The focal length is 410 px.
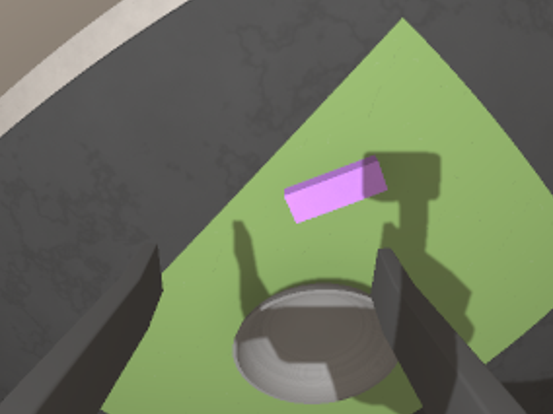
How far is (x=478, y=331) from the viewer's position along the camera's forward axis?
1.125ft

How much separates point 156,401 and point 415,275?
0.956 ft

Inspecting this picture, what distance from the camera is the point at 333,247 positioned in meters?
0.302

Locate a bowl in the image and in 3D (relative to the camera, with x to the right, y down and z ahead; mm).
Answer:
(314, 345), at (32, 119, 342)

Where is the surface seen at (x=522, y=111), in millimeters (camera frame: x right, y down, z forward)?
(176, -62, 253)

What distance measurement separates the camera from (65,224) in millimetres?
302

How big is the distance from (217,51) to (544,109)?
0.235m

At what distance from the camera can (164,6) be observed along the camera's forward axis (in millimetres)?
1038

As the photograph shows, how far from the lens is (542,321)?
343 millimetres

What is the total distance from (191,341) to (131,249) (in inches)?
4.01

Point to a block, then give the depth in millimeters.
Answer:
[335,189], 268 millimeters

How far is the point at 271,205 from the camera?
28.7 cm

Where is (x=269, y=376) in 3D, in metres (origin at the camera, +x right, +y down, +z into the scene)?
(-0.005, 0.147, 0.338)

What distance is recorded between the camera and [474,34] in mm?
231

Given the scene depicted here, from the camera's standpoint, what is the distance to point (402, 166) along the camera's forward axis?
272 mm
